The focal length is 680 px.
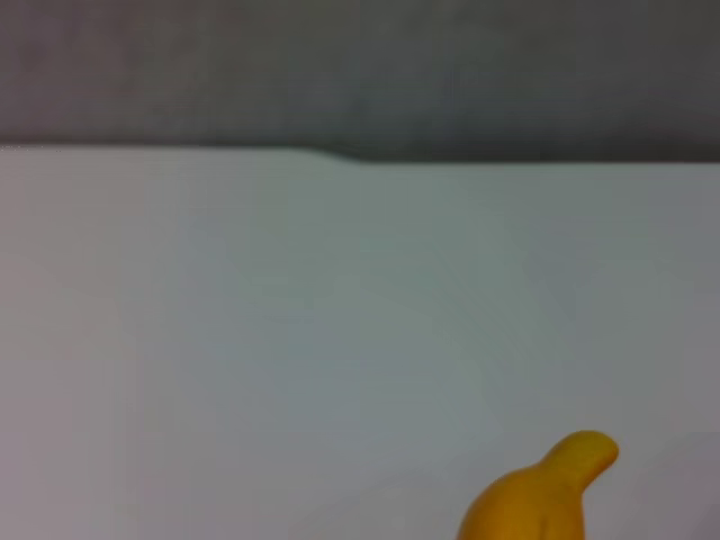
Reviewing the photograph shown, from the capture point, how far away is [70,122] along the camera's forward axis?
18.90 inches

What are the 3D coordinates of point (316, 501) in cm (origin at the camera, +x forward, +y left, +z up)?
(28.5, 1.5, -9.5)

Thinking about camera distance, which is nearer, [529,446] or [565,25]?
[529,446]

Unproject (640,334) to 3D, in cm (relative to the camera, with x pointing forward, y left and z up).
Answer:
(39.0, -16.3, -3.5)

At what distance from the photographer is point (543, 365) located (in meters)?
0.363

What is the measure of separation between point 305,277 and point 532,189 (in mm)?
206

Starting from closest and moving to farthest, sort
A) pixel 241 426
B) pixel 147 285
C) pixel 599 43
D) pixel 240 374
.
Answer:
pixel 241 426, pixel 240 374, pixel 147 285, pixel 599 43

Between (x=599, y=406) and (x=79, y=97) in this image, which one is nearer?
(x=599, y=406)

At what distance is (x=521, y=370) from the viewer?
35.8 cm

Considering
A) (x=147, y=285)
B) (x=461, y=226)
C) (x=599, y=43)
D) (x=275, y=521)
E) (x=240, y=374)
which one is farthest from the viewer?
(x=599, y=43)

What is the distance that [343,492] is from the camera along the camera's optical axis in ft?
0.950

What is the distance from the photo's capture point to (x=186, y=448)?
0.301m

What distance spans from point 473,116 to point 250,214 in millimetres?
195

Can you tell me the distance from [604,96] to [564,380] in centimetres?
28.3

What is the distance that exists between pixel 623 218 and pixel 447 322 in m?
0.192

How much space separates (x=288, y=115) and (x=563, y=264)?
0.220 m

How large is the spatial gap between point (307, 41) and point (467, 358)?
0.246 m

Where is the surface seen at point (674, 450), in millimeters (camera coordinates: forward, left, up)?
(324, -151, -83)

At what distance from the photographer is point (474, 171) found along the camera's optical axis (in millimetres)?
520

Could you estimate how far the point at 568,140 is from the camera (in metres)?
0.561

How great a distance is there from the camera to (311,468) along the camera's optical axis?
29.8 centimetres

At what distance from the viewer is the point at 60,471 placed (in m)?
0.287

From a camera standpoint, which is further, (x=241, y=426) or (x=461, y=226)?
(x=461, y=226)
